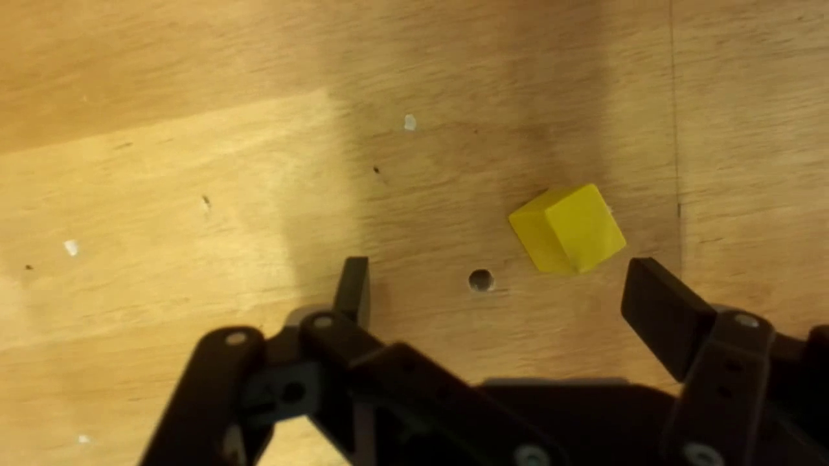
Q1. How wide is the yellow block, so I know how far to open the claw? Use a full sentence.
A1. The yellow block measures 35 mm across.

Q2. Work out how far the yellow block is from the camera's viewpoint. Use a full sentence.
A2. The yellow block appears at a camera distance of 166 mm.

